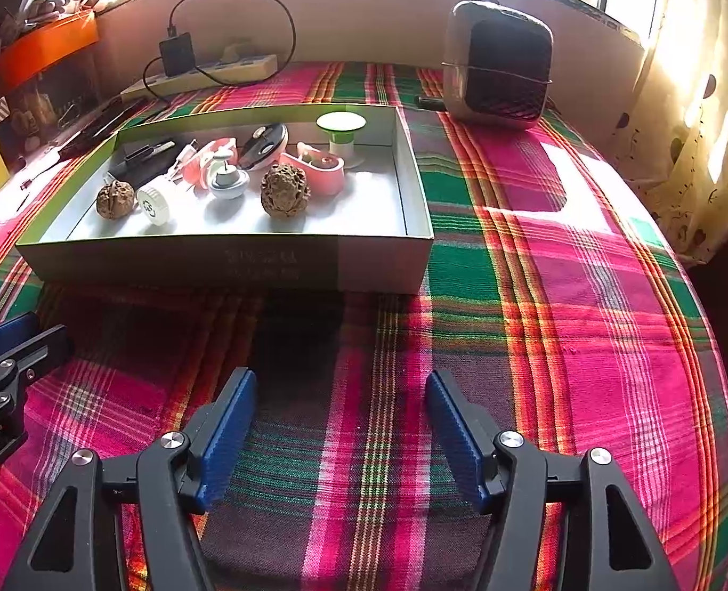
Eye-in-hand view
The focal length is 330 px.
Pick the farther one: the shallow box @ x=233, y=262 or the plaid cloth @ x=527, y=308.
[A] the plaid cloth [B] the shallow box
[A] the plaid cloth
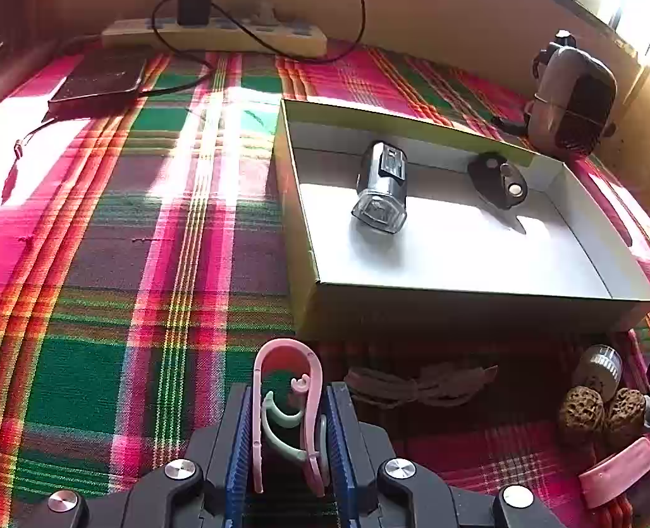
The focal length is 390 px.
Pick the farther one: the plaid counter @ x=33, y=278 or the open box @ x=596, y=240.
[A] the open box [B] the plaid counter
[A] the open box
